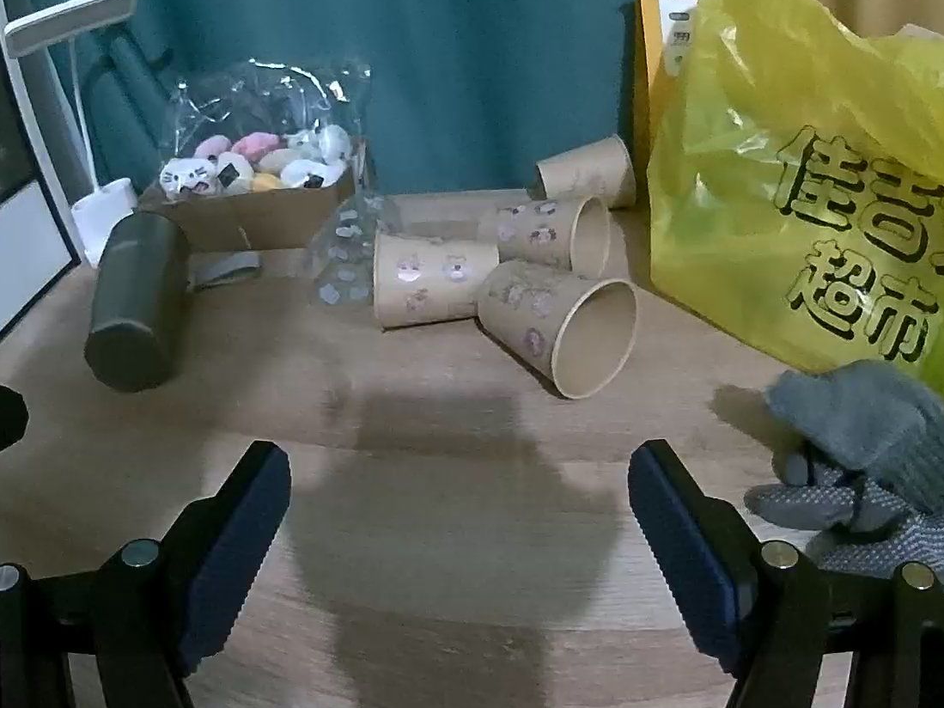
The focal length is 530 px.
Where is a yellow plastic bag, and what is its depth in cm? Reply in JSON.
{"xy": [850, 196], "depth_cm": 25.5}
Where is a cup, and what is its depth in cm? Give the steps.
Pixel: (587, 327)
Edges: (477, 317), (632, 345)
Apparent size = sqrt((632 - 477)^2 + (345 - 317)^2) = 158 px
Real size ≈ 10.0 cm
Depth = focal length * real size / apparent size = 530 * 10.0 / 158 = 33.5 cm
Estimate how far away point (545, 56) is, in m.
0.445
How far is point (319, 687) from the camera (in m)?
0.180
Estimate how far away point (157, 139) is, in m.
0.547
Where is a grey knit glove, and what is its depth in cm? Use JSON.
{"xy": [898, 483], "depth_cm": 16.9}
